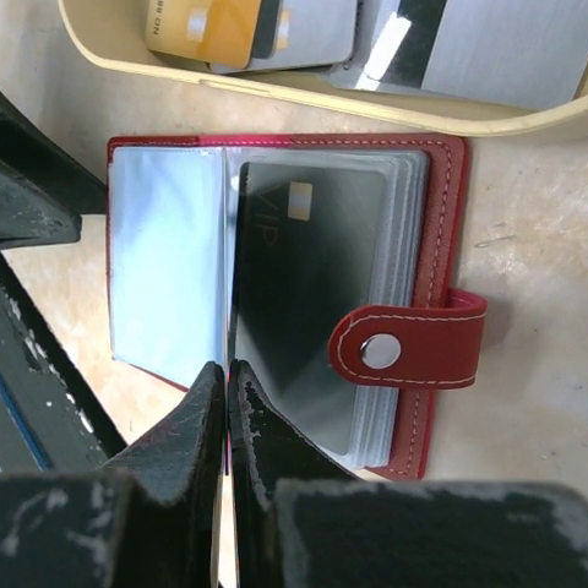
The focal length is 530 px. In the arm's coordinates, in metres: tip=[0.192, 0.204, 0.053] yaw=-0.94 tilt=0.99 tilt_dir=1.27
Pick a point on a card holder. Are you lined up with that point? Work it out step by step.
Card holder: pixel (439, 324)
Spot straight below the gripper: (296, 351)
Error right in the picture ≈ 0.051 m
Error up in the picture ≈ 0.017 m
Picture right, in the arm's axes = (cos(yaw), sin(yaw)) = (cos(-0.94), sin(-0.94)) = (0.590, -0.808)
Picture up, in the arm's axes = (-sin(yaw), cos(yaw)) = (0.808, 0.590)
Move = error right × picture right + error up × picture up = 0.051 × (0.590, -0.808) + 0.017 × (0.808, 0.590) = (0.044, -0.031) m
Target = tip + move = (0.192, 0.204) + (0.044, -0.031) = (0.236, 0.173) m
Distance to move = √(0.044² + (-0.031)²) = 0.054 m
Lined up (within 0.02 m)? 0.054 ≥ 0.02, so no
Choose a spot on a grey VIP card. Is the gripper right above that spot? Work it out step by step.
Grey VIP card: pixel (316, 23)
Spot straight below the gripper: (296, 351)
Error right in the picture ≈ 0.009 m
Error up in the picture ≈ 0.097 m
Picture right, in the arm's axes = (cos(yaw), sin(yaw)) = (cos(-0.94), sin(-0.94)) = (0.590, -0.808)
Picture up, in the arm's axes = (-sin(yaw), cos(yaw)) = (0.808, 0.590)
Move = error right × picture right + error up × picture up = 0.009 × (0.590, -0.808) + 0.097 × (0.808, 0.590) = (0.084, 0.050) m
Target = tip + move = (0.192, 0.204) + (0.084, 0.050) = (0.276, 0.254) m
Distance to move = √(0.084² + 0.050²) = 0.098 m
Lined up (within 0.02 m)? 0.098 ≥ 0.02, so no
